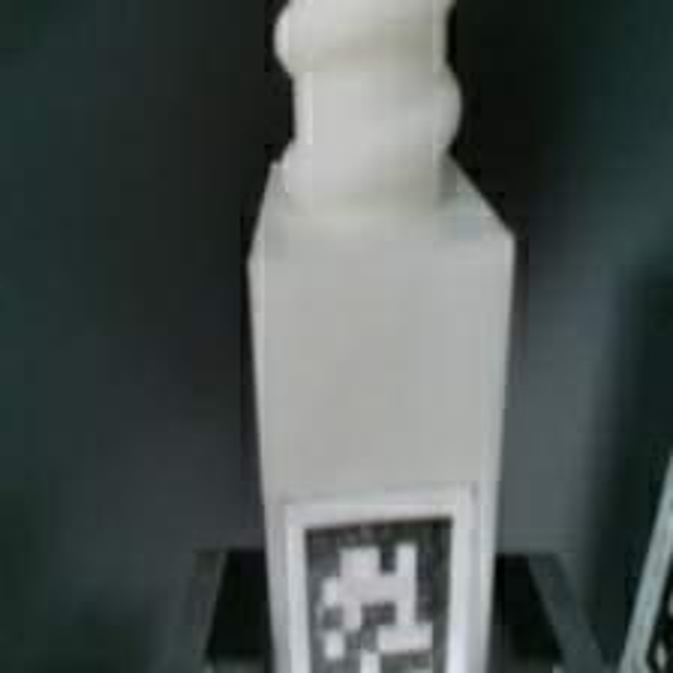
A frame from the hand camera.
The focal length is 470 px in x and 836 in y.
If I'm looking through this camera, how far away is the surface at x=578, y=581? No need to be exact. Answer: roughly 12 cm
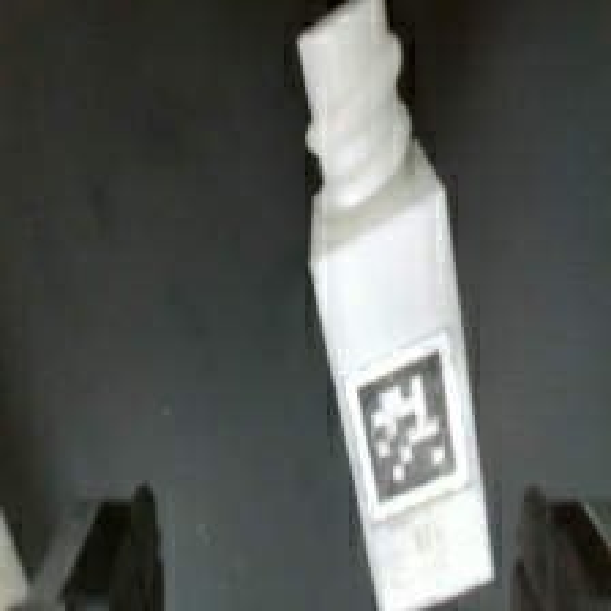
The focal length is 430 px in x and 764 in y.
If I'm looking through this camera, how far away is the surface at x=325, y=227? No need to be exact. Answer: roughly 10 cm
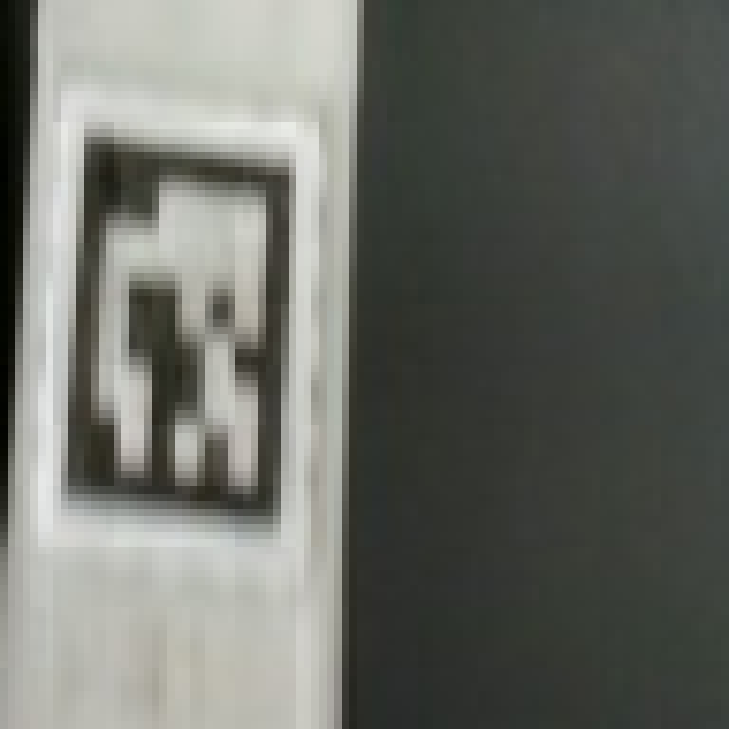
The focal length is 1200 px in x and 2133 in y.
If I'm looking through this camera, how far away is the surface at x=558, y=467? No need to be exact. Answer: roughly 15 cm
